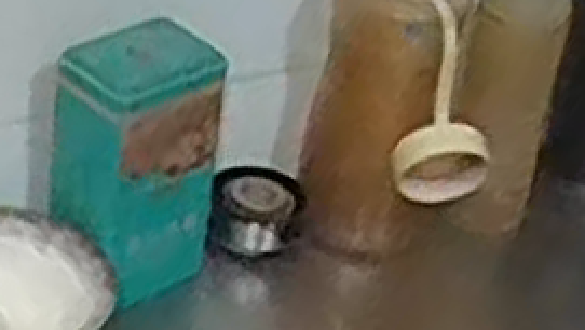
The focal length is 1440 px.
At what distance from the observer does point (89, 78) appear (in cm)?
85.0

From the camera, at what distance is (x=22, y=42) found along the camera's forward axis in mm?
887

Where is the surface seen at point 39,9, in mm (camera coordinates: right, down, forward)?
(-158, -98, 889)

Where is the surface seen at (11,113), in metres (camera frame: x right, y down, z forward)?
(-0.177, -0.033, 0.894)

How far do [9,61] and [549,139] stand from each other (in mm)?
375

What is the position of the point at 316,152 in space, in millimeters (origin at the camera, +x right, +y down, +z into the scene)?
(16, -9, 975)

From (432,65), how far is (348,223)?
14.1 cm

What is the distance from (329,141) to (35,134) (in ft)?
0.647

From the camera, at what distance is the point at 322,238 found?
99.4cm

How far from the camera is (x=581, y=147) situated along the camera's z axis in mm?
1019

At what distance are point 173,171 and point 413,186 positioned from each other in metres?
0.164

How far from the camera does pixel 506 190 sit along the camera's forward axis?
3.353 feet

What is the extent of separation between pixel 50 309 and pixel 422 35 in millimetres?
288

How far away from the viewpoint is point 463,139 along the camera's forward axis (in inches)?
35.93

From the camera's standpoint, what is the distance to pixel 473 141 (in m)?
0.913

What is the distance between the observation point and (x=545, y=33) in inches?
37.31

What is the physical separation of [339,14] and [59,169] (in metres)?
0.206

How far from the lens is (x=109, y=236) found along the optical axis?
2.928ft
